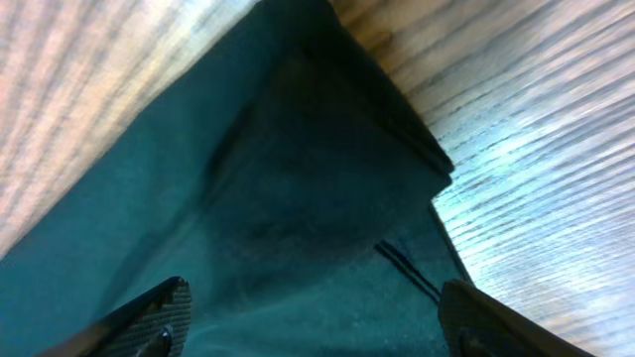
(1) By how much should the gripper move forward to bring its tips level with the garment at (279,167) (inches)?
Solution: 1.6 inches
(2) Is the garment within 0.4 inches of the gripper's line of approach?
Solution: no
